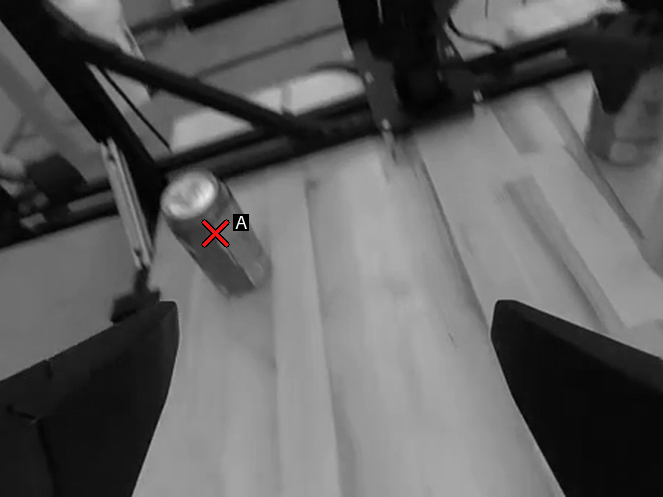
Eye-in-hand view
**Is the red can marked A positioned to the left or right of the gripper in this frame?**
left

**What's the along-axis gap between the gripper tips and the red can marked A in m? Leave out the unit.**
0.300

